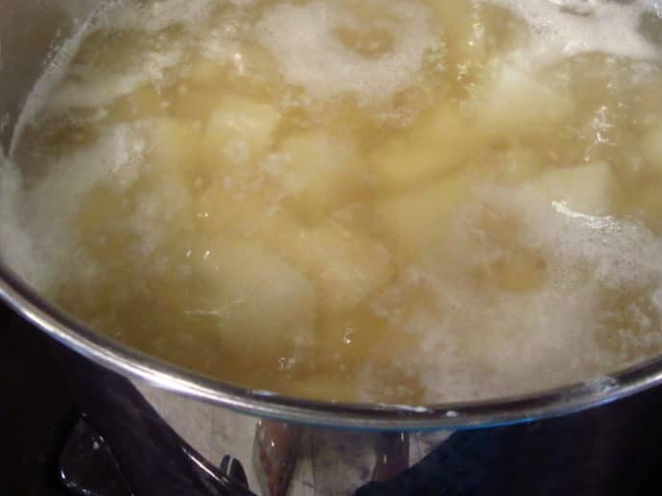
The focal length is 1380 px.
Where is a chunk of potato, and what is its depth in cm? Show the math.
Location: (260, 303)
Edge pixels: (222, 248), (294, 354)
Apparent size = sqrt((294 - 222)**2 + (354 - 248)**2) = 128 px
True size ~ 3.8 cm
Depth = focal length * true size / apparent size = 1380 * 3.8 / 128 = 41.0 cm
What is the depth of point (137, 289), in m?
0.414
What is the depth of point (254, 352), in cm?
39.8
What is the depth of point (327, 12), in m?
0.501
